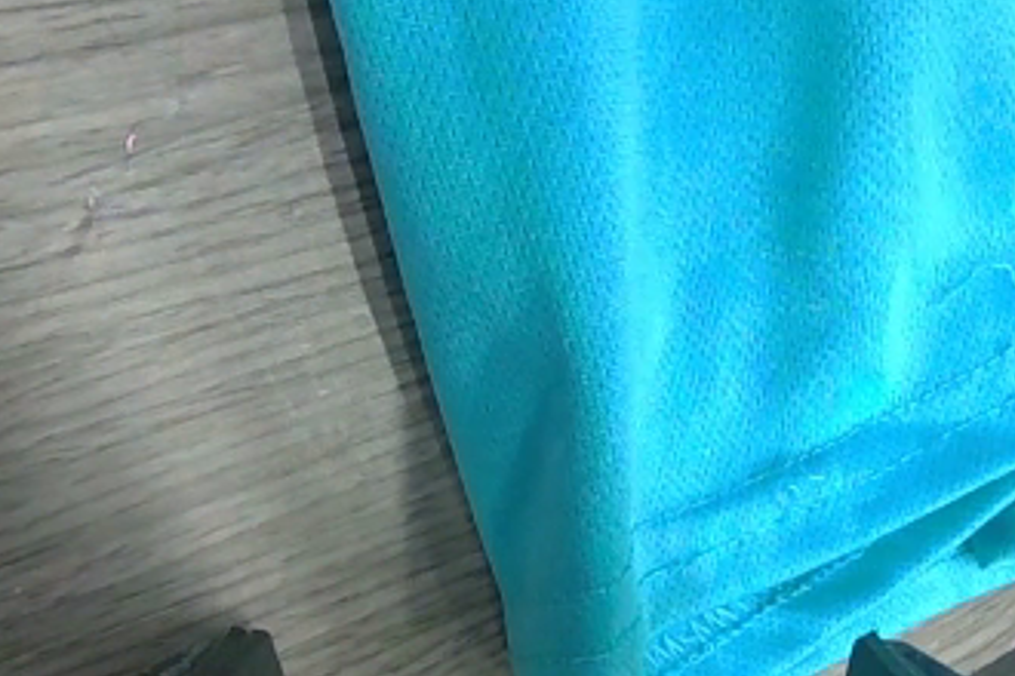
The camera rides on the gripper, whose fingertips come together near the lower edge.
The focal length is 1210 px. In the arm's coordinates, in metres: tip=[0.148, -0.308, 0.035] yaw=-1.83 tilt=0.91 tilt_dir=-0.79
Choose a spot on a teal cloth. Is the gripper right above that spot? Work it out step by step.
Teal cloth: at (838, 133)
Where the gripper would land: (494, 646)
Gap right in the picture ≈ 0.051 m
Gap up in the picture ≈ 0.072 m
Picture right, in the arm's axes = (cos(yaw), sin(yaw)) = (cos(-1.83), sin(-1.83)) = (-0.256, -0.967)
Picture up, in the arm's axes = (-sin(yaw), cos(yaw)) = (0.967, -0.256)
Move = gap right * picture right + gap up * picture up = 0.051 * (-0.256, -0.967) + 0.072 * (0.967, -0.256) = (0.057, -0.068) m
New position = tip + move = (0.148, -0.308) + (0.057, -0.068) = (0.205, -0.376) m
Length of the move = sqrt(0.057^2 + (-0.068)^2) = 0.089 m
Lined up (within 0.02 m)? 0.089 >= 0.02, so no
